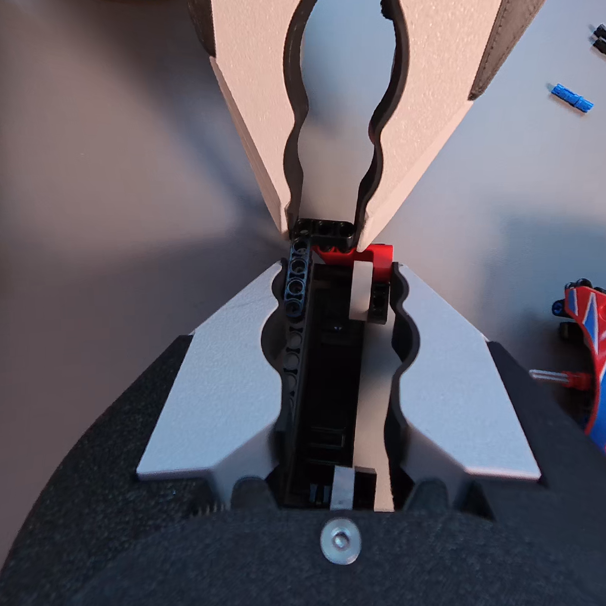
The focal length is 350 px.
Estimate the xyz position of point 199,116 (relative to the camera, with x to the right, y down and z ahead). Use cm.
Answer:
(-5.0, -9.4, 18.0)

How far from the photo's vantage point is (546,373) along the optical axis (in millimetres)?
135

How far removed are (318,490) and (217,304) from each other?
8.7 centimetres

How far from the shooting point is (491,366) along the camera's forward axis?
8.0 centimetres

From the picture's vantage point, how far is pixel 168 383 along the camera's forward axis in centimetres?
8.4

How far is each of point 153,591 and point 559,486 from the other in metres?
0.064

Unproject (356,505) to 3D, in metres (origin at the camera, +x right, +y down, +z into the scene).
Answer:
(0.020, 0.073, 0.125)

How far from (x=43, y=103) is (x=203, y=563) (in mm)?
215

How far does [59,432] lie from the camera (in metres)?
0.150

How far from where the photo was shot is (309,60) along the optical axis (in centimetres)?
18.8

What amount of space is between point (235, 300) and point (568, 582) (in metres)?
0.096

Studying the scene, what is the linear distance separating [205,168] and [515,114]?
0.173 meters

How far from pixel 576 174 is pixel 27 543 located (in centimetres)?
25.1

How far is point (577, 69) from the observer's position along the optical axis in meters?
0.189

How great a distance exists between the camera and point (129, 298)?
0.529 feet

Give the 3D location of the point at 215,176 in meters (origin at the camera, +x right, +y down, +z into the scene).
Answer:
(-0.041, -0.062, 0.174)

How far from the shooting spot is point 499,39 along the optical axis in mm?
79

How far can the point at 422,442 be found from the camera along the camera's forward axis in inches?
2.61
